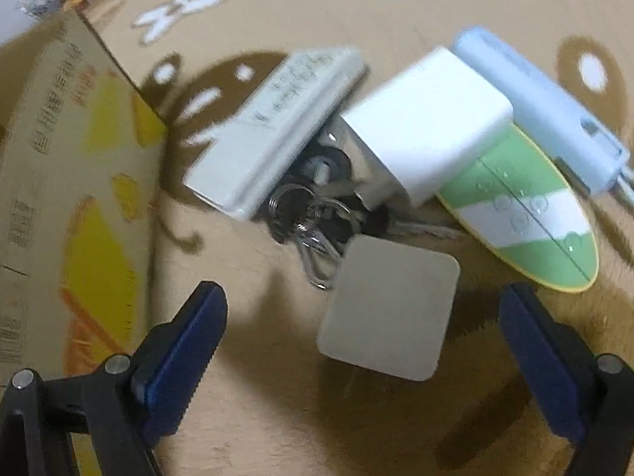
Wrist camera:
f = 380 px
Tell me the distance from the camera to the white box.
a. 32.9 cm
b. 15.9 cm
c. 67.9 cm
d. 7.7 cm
b
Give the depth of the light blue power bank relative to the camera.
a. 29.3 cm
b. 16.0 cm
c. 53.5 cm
b
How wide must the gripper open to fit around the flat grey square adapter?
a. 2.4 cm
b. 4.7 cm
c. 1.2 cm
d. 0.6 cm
b
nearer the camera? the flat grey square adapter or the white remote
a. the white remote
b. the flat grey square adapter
b
